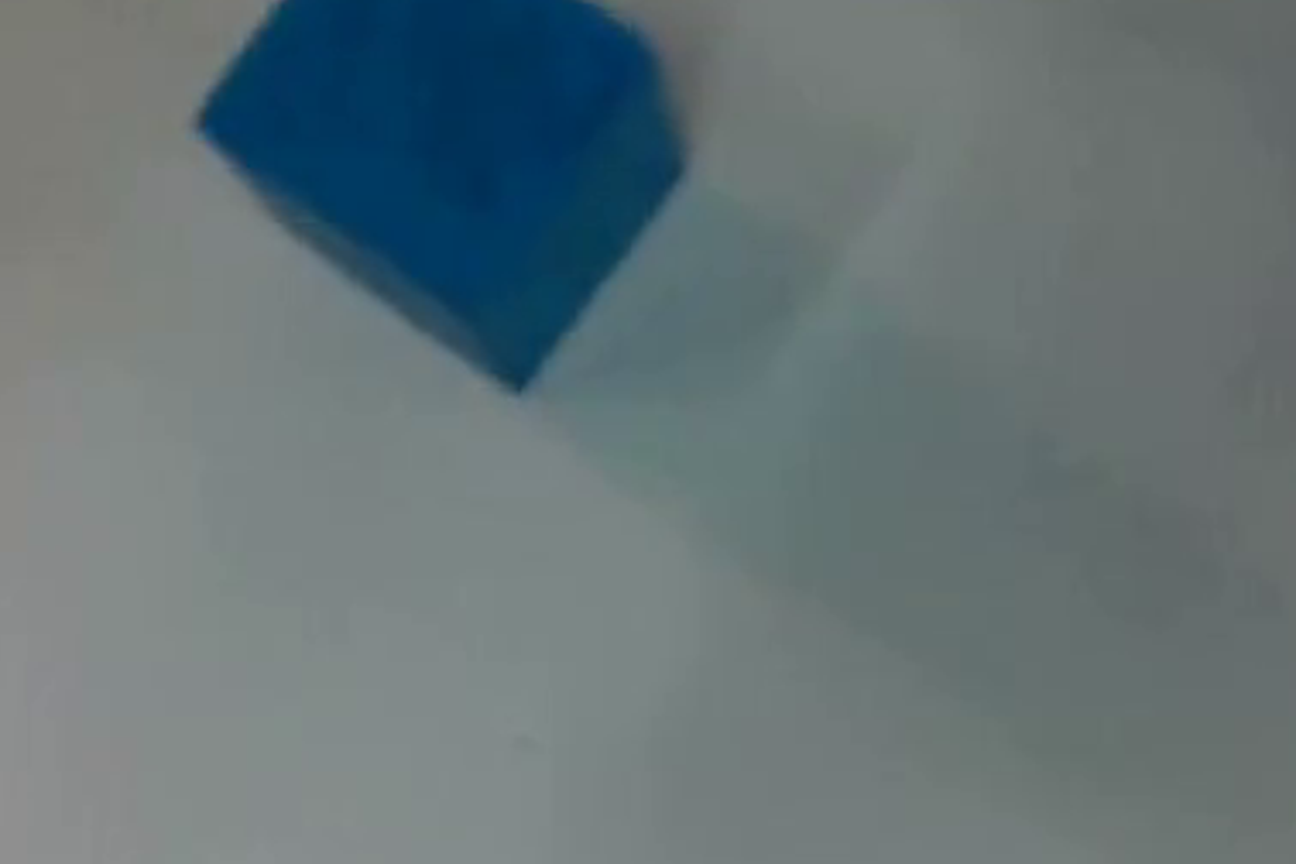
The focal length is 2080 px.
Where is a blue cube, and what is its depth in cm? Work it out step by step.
Position in the image: (447, 125)
Edge pixels: (280, 4), (649, 265)
Apparent size = √((649 - 280)² + (265 - 4)²) = 452 px
Real size ≈ 7.2 cm
Distance from the camera = focal length · real size / apparent size = 2080 · 7.2 / 452 = 33.1 cm
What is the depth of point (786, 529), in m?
0.336
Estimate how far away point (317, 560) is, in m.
0.342
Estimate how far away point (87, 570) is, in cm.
34.5
